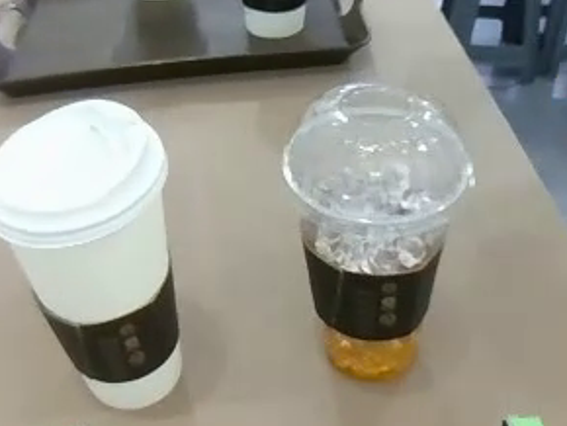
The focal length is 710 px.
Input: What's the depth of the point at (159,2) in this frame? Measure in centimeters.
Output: 79.5 centimeters.
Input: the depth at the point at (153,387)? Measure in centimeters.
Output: 40.2 centimeters.
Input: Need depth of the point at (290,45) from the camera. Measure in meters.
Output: 0.699 meters.
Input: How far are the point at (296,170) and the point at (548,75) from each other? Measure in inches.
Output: 86.0 inches.
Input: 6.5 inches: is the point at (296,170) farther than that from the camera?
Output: Yes.
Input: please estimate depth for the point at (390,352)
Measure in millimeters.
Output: 395 millimeters.
